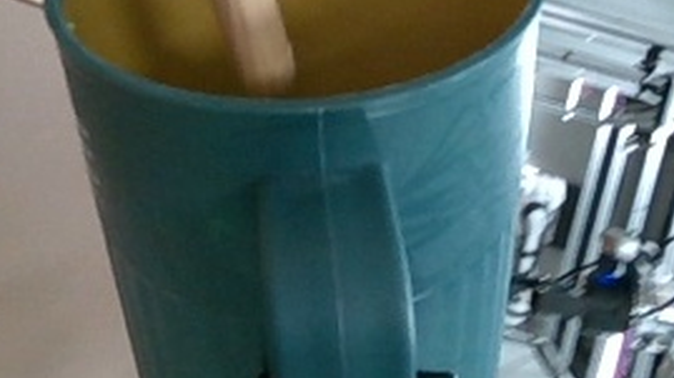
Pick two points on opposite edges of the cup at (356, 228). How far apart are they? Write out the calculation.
Real size ≈ 7.0 cm
Opposite edges: (120, 289), (518, 187)
Size in the image = √((518 - 120)² + (289 - 187)²) = 411 px
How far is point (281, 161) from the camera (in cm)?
13.5
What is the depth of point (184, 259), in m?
0.151
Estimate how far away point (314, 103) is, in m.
0.132
